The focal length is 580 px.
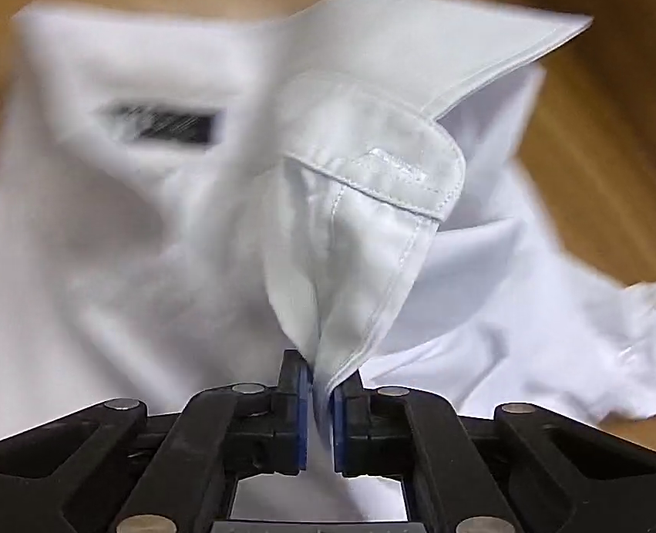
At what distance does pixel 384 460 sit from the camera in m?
0.09

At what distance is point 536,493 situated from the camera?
0.234ft

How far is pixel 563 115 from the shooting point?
40.6 cm

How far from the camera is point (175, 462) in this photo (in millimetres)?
74

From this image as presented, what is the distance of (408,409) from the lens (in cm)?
9.4

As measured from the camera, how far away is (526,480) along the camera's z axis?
75 millimetres

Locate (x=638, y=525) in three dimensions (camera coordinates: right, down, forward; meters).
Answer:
(0.038, 0.033, 0.058)

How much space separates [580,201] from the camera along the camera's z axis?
15.94 inches

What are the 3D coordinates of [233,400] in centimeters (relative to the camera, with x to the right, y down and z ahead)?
(-1.6, 2.3, 9.5)

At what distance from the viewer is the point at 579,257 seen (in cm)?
39.9

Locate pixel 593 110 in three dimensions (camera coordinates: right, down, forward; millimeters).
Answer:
(215, -122, 420)

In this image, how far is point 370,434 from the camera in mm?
94

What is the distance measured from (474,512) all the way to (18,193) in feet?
0.78

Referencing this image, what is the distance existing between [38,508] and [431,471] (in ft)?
0.17
